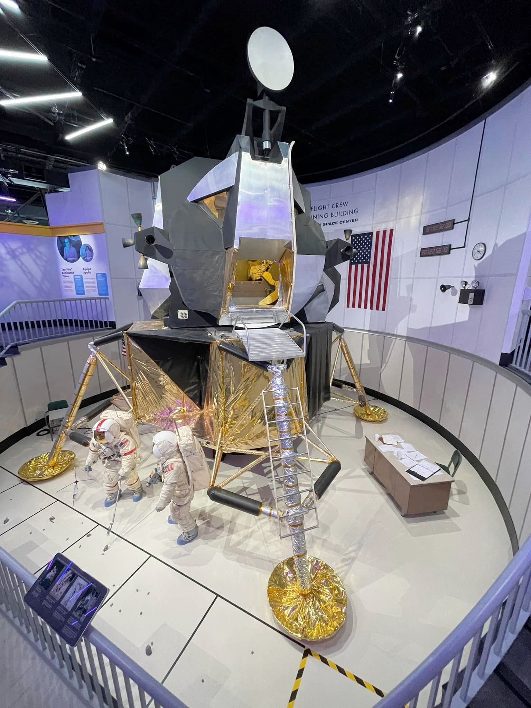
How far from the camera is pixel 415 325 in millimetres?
6191

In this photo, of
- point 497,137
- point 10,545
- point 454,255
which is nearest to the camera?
point 10,545

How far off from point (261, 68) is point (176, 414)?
4388mm

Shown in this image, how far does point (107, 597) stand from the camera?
9.36ft

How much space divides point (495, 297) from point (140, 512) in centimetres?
617

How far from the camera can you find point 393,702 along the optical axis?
125 cm

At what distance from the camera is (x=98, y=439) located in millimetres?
3514

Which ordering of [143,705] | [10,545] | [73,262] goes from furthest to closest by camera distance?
[73,262], [10,545], [143,705]

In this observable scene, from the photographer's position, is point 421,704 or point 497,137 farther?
point 497,137

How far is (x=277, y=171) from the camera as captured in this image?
11.6 ft

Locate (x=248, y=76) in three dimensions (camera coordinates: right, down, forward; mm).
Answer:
(-249, -4044, 4121)

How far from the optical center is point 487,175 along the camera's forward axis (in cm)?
458

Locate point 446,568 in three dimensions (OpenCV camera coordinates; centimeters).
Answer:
(197, 233, 308)

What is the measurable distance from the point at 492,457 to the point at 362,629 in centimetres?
301

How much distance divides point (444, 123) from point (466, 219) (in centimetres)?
174

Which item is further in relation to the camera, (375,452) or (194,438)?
(375,452)

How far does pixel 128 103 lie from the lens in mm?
4797

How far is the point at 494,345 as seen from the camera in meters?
4.46

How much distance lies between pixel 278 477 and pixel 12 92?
7.18 metres

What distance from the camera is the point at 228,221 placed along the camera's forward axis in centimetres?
356

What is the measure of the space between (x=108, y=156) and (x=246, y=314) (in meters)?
5.97

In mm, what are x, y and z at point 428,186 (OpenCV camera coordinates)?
(3250, -3347, 5656)

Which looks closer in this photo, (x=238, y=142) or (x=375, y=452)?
(x=238, y=142)
